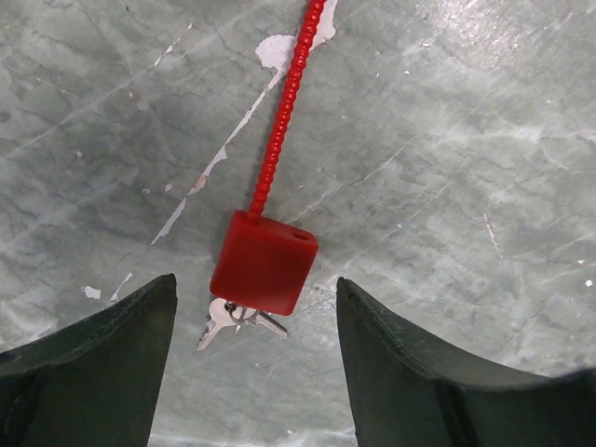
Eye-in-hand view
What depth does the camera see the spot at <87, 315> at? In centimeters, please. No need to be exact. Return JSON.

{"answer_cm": 17}

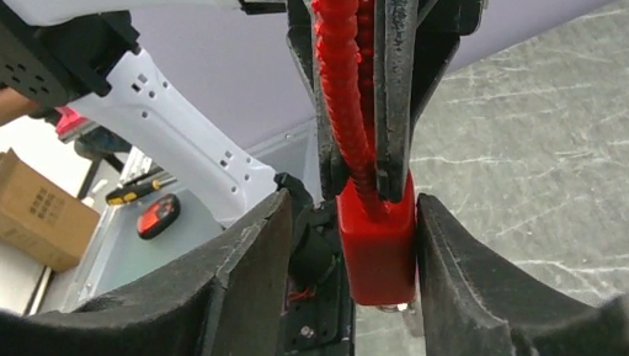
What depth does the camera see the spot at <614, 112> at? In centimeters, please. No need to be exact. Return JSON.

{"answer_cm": 54}

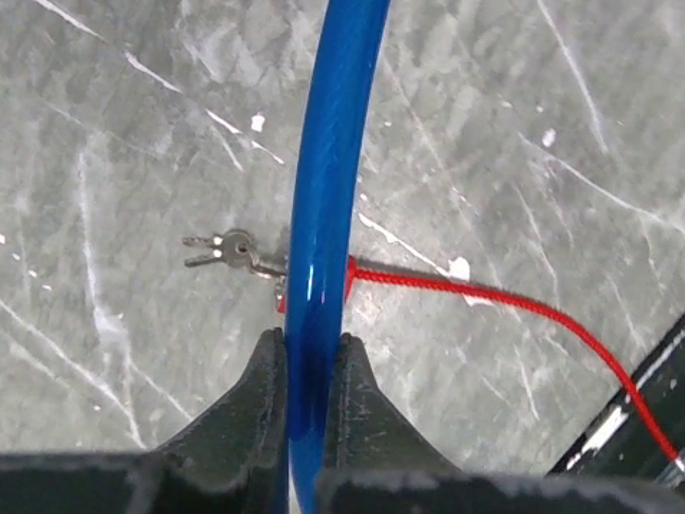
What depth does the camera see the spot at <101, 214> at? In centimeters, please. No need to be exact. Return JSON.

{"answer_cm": 29}

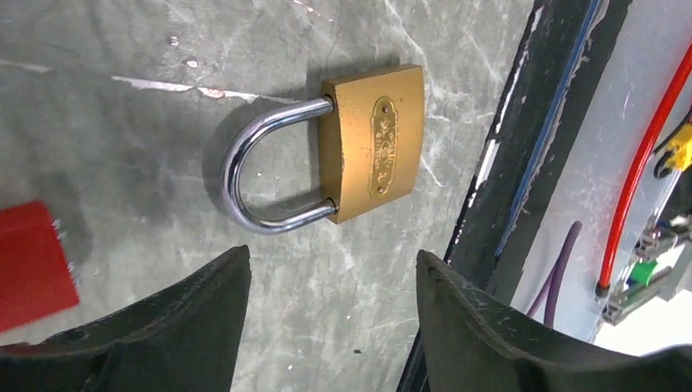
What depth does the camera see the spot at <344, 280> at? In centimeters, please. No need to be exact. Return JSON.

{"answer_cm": 25}

